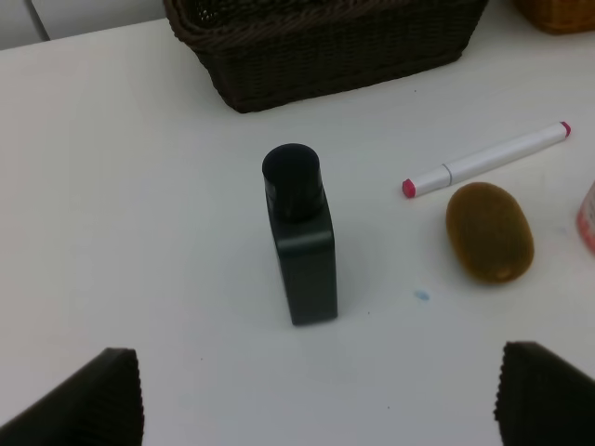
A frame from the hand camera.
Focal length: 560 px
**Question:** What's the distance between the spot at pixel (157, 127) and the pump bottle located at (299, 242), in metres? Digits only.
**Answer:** 0.274

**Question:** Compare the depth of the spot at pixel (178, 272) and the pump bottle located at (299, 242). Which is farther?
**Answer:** spot at pixel (178, 272)

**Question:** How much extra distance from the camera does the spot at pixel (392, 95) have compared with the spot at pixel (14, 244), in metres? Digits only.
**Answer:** 0.074

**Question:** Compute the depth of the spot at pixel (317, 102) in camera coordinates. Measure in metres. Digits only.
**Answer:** 0.541

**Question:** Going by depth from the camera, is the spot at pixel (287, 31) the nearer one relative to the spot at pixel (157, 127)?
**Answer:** yep

